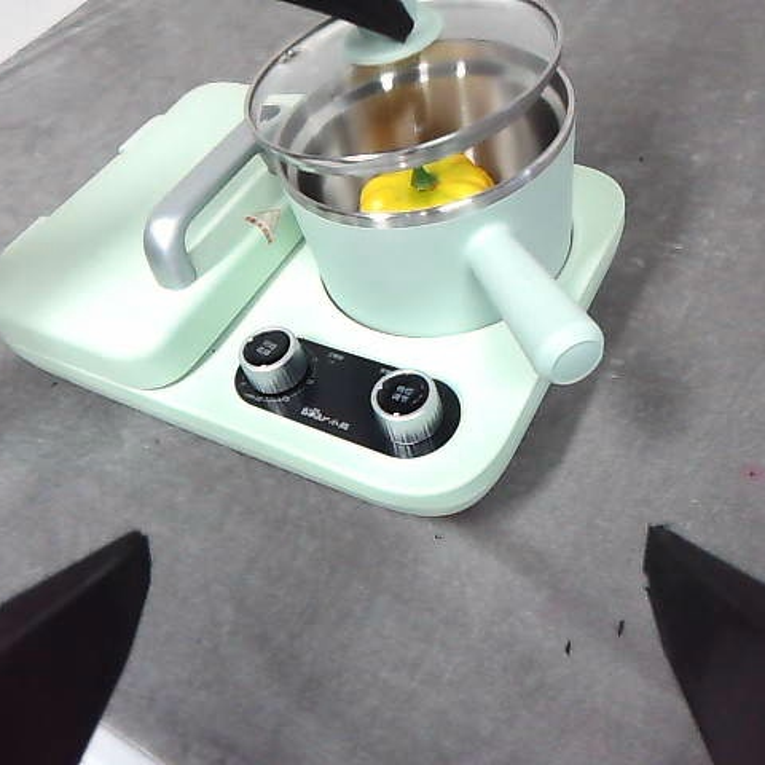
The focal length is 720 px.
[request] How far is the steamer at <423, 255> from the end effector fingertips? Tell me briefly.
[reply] It's 24.2 cm.
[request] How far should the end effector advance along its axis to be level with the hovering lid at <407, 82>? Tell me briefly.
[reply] Looks like 27.1 cm.
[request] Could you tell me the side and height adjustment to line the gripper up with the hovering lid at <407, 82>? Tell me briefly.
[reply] The move is 0.5 cm to the right and 8.1 cm up.
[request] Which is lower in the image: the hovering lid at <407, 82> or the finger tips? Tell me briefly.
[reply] The finger tips are lower in the image.
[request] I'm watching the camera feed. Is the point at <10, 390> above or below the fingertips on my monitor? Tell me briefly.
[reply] The point at <10, 390> appears above the fingertips in the picture.
